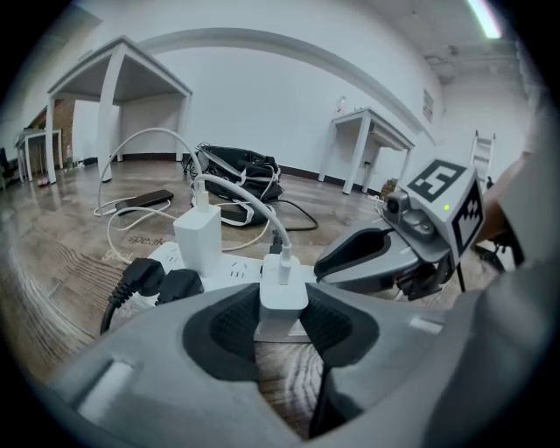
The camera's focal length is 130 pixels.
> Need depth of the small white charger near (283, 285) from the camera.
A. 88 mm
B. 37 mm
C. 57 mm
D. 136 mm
A. 88 mm
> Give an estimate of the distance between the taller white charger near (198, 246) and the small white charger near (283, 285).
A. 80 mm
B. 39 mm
A. 80 mm
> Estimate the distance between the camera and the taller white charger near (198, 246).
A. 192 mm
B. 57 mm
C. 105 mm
C. 105 mm
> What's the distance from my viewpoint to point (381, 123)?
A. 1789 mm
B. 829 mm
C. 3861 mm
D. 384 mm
B. 829 mm
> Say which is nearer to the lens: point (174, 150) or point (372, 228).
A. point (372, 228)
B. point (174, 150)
A. point (372, 228)
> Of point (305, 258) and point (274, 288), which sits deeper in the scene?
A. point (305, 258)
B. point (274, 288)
A. point (305, 258)
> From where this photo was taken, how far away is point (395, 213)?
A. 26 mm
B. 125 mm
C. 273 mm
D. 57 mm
B. 125 mm
